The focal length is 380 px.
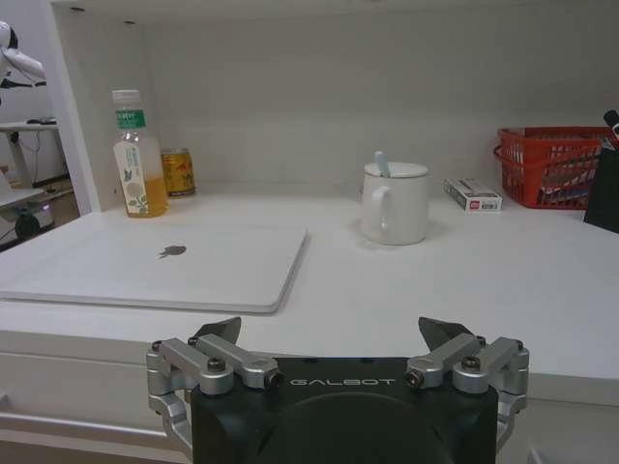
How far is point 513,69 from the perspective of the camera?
69.9 cm

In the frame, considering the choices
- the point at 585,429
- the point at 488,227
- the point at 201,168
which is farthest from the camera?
the point at 201,168

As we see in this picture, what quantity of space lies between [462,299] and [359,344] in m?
0.128

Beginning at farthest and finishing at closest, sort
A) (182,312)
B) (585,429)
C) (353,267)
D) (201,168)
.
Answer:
1. (201,168)
2. (353,267)
3. (182,312)
4. (585,429)

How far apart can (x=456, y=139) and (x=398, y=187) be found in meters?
0.362

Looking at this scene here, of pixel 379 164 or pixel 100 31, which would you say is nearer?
pixel 379 164

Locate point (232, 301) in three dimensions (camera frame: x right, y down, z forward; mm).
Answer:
(-75, 60, 359)

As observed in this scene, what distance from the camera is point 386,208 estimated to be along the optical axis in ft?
1.587

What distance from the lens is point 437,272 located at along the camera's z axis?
430 millimetres

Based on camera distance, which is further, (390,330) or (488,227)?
(488,227)

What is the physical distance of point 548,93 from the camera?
705mm

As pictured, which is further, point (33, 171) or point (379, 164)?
point (33, 171)

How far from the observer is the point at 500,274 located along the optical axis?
421mm

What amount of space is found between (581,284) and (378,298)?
0.705 ft

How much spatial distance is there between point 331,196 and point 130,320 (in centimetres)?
45.3

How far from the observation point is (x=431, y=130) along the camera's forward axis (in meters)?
0.760

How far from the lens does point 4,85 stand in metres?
2.792

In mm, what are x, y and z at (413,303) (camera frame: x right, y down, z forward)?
(99, 63, 370)

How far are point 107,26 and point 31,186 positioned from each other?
338.0 cm

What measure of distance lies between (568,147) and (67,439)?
736mm

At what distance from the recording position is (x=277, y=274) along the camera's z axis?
408mm

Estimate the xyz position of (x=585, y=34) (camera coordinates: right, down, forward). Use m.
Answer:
(0.480, -0.357, 0.663)

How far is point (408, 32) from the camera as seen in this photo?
27.55 inches
